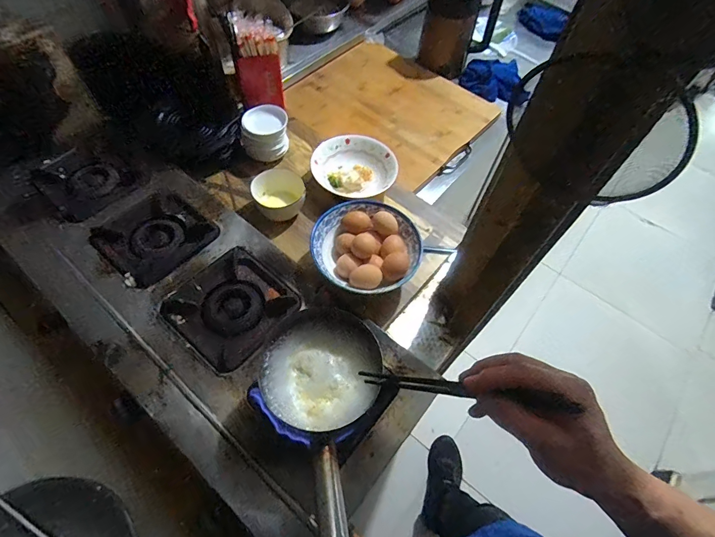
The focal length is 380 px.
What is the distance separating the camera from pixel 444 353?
2.196ft

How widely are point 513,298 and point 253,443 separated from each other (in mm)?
1711

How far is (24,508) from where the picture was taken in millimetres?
527

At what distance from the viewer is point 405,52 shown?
129.2 centimetres

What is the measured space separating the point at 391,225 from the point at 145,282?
43.5 centimetres

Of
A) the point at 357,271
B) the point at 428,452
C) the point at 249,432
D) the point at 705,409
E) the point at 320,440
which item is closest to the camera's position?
the point at 320,440

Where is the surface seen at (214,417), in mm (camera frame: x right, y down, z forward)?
(-200, 209, 539)

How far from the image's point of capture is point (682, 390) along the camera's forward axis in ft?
5.383

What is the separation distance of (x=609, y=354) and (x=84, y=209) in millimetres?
2049

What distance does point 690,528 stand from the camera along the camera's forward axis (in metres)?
0.297

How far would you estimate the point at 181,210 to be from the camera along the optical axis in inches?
28.84

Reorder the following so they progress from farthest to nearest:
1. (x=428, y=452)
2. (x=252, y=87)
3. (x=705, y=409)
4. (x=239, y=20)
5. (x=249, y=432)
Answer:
1. (x=705, y=409)
2. (x=428, y=452)
3. (x=252, y=87)
4. (x=239, y=20)
5. (x=249, y=432)

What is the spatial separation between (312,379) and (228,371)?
14.0cm

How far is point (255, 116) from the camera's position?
0.816m

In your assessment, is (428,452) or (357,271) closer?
(357,271)

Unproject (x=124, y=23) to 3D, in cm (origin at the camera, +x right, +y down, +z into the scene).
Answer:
(-47.9, -50.4, 79.0)

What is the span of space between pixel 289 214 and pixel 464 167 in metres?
0.481

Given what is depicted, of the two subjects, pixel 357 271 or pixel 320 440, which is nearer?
pixel 320 440

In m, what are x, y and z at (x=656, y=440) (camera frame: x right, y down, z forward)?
(1.292, 0.743, 1.656)

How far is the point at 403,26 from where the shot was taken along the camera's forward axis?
1.244 metres

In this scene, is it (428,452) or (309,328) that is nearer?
(309,328)

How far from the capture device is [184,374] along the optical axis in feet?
1.868

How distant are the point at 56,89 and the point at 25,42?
0.083 m
